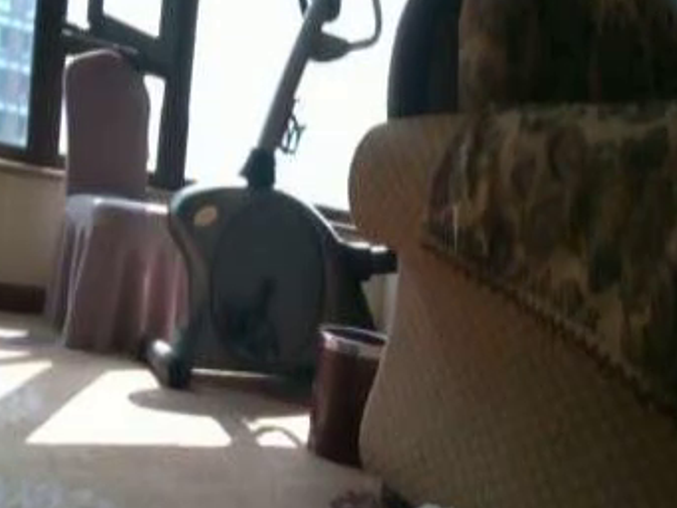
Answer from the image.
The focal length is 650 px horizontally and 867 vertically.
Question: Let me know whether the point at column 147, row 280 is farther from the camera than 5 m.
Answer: No.

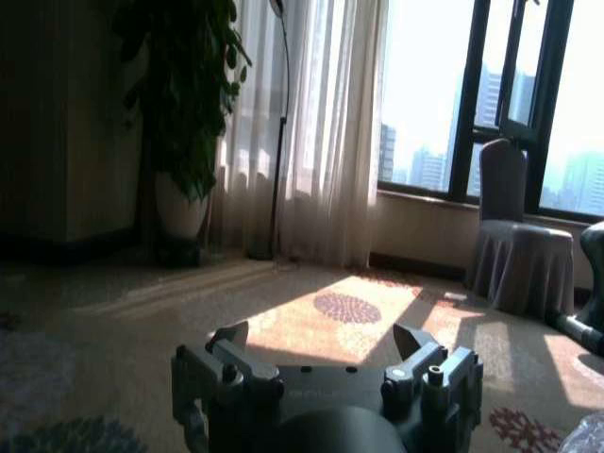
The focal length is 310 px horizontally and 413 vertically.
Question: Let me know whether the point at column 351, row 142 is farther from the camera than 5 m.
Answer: No.

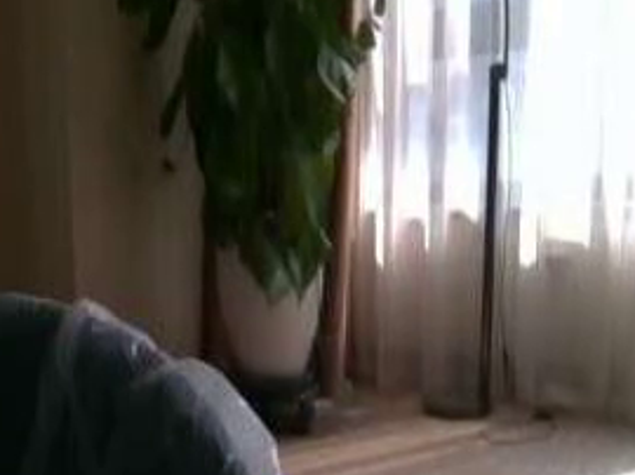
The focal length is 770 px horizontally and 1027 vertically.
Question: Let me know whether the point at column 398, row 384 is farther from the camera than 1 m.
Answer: Yes.

